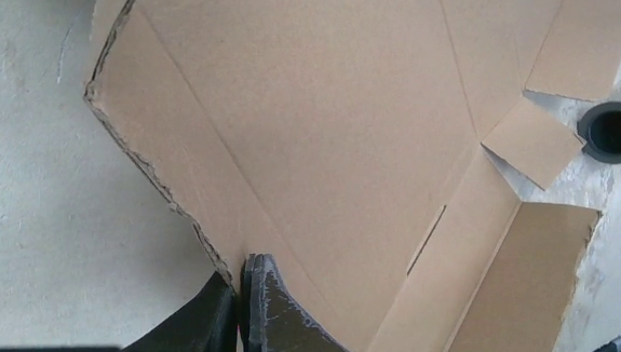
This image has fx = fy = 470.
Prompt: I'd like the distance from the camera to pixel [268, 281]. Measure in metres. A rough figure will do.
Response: 0.12

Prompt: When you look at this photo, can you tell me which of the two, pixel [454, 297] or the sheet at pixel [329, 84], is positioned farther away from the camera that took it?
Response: pixel [454, 297]

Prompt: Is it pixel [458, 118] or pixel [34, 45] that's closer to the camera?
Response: pixel [34, 45]

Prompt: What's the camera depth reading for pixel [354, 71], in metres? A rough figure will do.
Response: 0.22

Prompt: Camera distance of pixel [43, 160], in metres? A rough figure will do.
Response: 0.20

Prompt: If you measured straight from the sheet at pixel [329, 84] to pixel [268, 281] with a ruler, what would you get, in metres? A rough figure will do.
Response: 0.11

